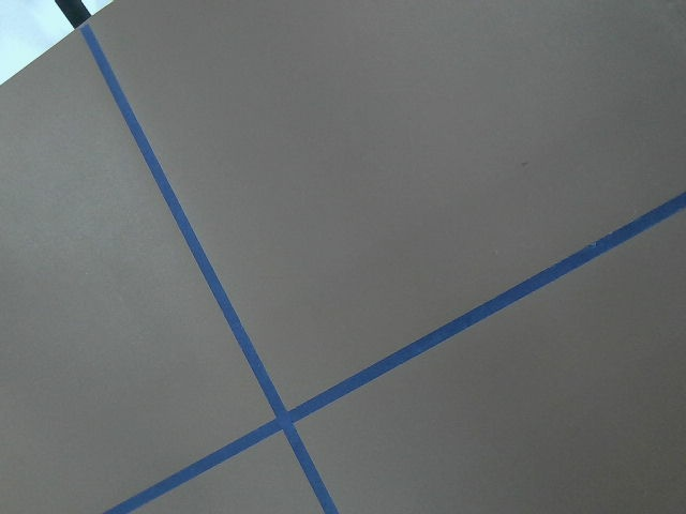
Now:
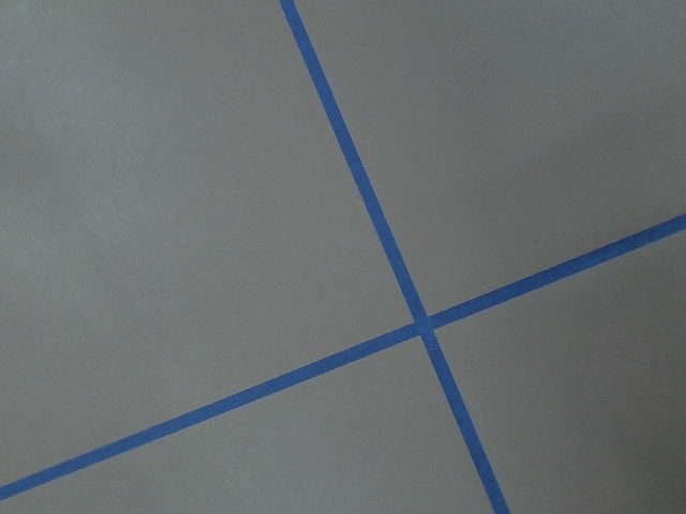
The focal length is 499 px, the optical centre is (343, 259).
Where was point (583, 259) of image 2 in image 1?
[415, 347]
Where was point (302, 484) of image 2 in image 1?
out of view
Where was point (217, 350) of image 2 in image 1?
[113, 459]
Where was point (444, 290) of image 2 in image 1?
[299, 387]
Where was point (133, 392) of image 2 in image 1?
[47, 502]
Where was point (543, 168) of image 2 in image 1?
[371, 268]
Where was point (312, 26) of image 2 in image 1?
[166, 163]
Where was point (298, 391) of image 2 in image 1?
[184, 491]
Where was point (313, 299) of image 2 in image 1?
[189, 405]
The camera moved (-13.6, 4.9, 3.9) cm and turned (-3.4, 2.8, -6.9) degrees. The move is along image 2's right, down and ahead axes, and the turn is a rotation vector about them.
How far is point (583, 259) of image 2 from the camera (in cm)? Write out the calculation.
In image 1: (415, 347)
Lens distortion: small
Corrected for the turn = (415, 347) rotated by (3.4, -2.8, 6.9) degrees = (381, 323)
Parallax in x = 381 - 583 = -202 px
Pixels from centre = 381 - 343 = 38 px
Depth = (focal length × move right - pixels from centre × move ahead) / parallax = (499 × (-13.6) - 38 × 3.9) / (-202) = (-6786.4 - 148.2) / (-202) = -6934.6 / (-202) = 34.3 cm
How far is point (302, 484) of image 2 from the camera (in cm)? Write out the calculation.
In image 1: out of view, so can't triangulate
Depth by eye ≈ 36.6 cm
